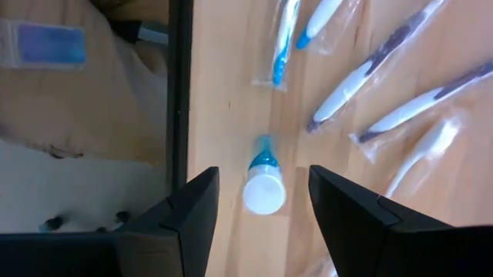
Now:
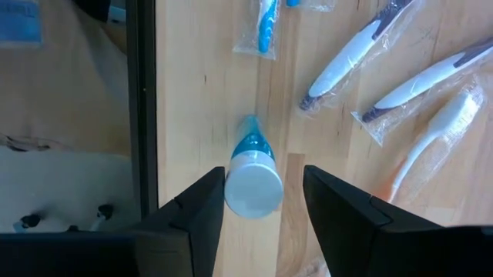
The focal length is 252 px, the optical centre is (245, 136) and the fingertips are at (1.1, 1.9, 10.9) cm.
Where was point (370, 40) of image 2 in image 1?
[363, 77]
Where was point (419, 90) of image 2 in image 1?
[405, 117]
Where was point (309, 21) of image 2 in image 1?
[313, 62]
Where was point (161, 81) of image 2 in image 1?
[193, 106]
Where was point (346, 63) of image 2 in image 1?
[343, 95]
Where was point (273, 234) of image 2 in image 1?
[282, 238]
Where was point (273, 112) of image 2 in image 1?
[283, 133]
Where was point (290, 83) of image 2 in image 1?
[298, 110]
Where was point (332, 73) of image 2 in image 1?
[332, 103]
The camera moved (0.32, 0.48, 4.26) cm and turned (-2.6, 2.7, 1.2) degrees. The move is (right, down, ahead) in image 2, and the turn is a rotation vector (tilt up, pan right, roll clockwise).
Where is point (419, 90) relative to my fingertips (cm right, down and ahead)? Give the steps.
Match in image 1: (405, 117)
Lens distortion: small
Without the rotation = (405, 117) rotated by (2.6, -2.7, -1.2) degrees = (389, 103)
Disparity in x = 389 - 419 = -30 px
Pixels from centre = 389 - 245 = 144 px
Depth = (focal length * move right - pixels from centre * move ahead) / disparity = (252 * 0.32 - 144 * 4.26) / (-30) = (80.64 - 613.44) / (-30) = -532.8 / (-30) = 17.8 cm
Right of the camera ~ 12.5 cm
Down from the camera ~ -3.2 cm
Offset = (right, down, depth) - fingertips = (12.5, -3.2, 17.8) - (1.1, 1.9, 10.9) = (11.4, -5.1, 6.9) cm
If I closed now, would that point be between the fingertips? no
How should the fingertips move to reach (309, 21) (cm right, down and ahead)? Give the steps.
Match in image 1: (313, 62)
Lens distortion: small
Without the rotation = (313, 62) rotated by (2.6, -2.7, -1.2) degrees = (300, 49)
Disparity in y = 49 - 21 = 28 px
Pixels from centre = 49 - 136 = -87 px
Depth = (focal length * move down - pixels from centre * move ahead) / disparity = (252 * 0.48 - (-87) * 4.26) / 28 = (120.96 - (-370.62)) / 28 = 491.58 / 28 = 17.6 cm
Right of the camera = (x - centre x) * depth / focal length = (309 - 245) * 17.6 / 252 = 4.5 cm
Down from the camera = (y - centre y) * depth / focal length = (21 - 136) * 17.6 / 252 = -8.0 cm
Offset = (right, down, depth) - fingertips = (4.5, -8.0, 17.6) - (1.1, 1.9, 10.9) = (3.4, -9.9, 6.7) cm
If I closed now, would that point be between the fingertips? no
